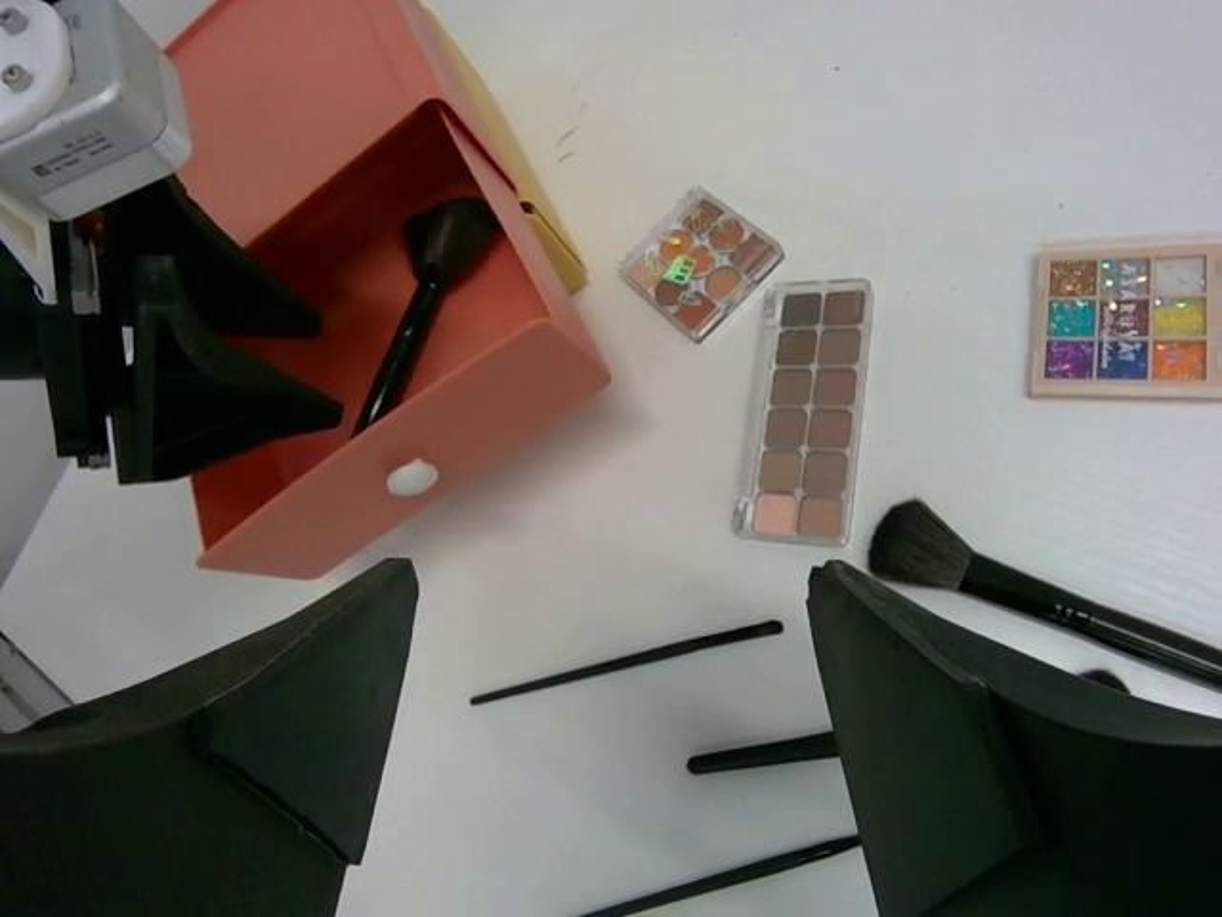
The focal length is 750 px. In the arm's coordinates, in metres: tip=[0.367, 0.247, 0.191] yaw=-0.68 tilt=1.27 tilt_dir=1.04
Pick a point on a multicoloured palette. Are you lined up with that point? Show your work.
Multicoloured palette: at (1127, 319)
Where the gripper would land, going straight down: (820, 678)
Gap right in the image ≈ 0.144 m
Gap up in the image ≈ 0.137 m
Image right, in the arm's axes = (cos(yaw), sin(yaw)) = (cos(-0.68), sin(-0.68)) = (0.778, -0.629)
Image up, in the arm's axes = (-sin(yaw), cos(yaw)) = (0.629, 0.778)
Move = gap right × image right + gap up × image up = 0.144 × (0.778, -0.629) + 0.137 × (0.629, 0.778) = (0.198, 0.016) m
New position = tip + move = (0.367, 0.247) + (0.198, 0.016) = (0.565, 0.263) m
Length of the move = √(0.198² + 0.016²) = 0.199 m
Lined up (within 0.02 m)? 0.199 ≥ 0.02, so no
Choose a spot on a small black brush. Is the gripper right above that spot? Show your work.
Small black brush: at (919, 549)
Where the gripper would land, going straight down: (820, 678)
Gap right in the image ≈ 0.048 m
Gap up in the image ≈ 0.049 m
Image right, in the arm's axes = (cos(yaw), sin(yaw)) = (cos(-0.68), sin(-0.68)) = (0.778, -0.629)
Image up, in the arm's axes = (-sin(yaw), cos(yaw)) = (0.629, 0.778)
Move = gap right × image right + gap up × image up = 0.048 × (0.778, -0.629) + 0.049 × (0.629, 0.778) = (0.068, 0.008) m
New position = tip + move = (0.367, 0.247) + (0.068, 0.008) = (0.435, 0.255) m
Length of the move = √(0.068² + 0.008²) = 0.068 m
Lined up (within 0.02 m)? 0.068 ≥ 0.02, so no
